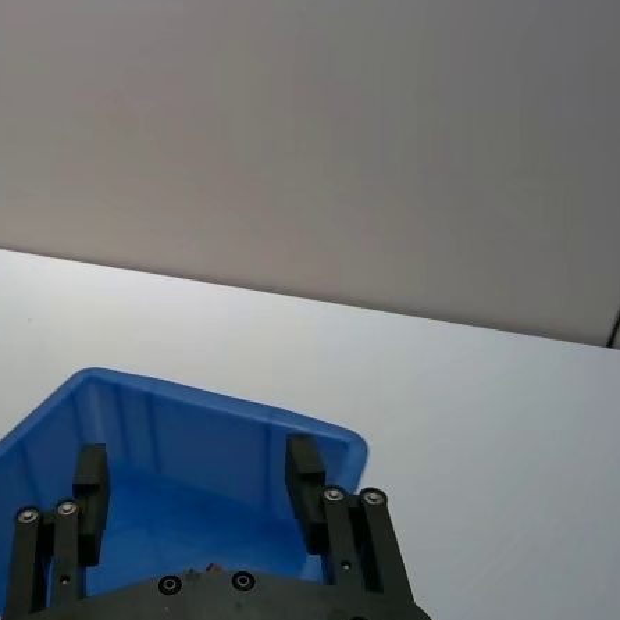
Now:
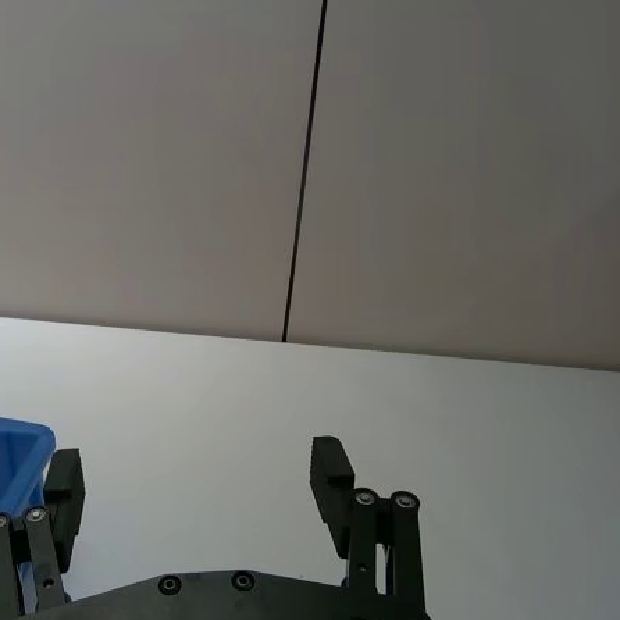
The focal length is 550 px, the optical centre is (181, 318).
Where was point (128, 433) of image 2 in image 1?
[420, 442]
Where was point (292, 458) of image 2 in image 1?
out of view
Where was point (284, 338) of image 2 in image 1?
[610, 344]
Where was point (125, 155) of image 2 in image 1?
[427, 111]
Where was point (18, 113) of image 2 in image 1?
[303, 68]
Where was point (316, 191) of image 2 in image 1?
out of view
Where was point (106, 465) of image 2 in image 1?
[397, 477]
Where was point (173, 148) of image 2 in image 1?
[494, 99]
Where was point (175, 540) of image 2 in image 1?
[503, 594]
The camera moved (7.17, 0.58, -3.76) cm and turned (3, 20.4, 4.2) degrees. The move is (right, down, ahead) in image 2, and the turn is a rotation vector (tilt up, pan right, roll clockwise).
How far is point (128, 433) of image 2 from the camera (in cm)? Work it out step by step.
Same point in image 1: (420, 442)
Lens distortion: small
With the camera's turn undone = (420, 442) rotated by (-3, -20.4, -4.2) degrees = (221, 451)
Shift in x = 221 − 128 = 93 px
Pixels from centre = 221 − 181 = 40 px
Depth = (focal length × move right − pixels from centre × move ahead) / shift = (550 × 7.17 − 40 × (-3.76)) / 93 = (3943.5 − (-150.4)) / 93 = 4093.9 / 93 = 44.0 cm
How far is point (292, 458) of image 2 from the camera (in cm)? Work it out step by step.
Same point in image 1: out of view, so can't triangulate
Depth ≈ 41.3 cm
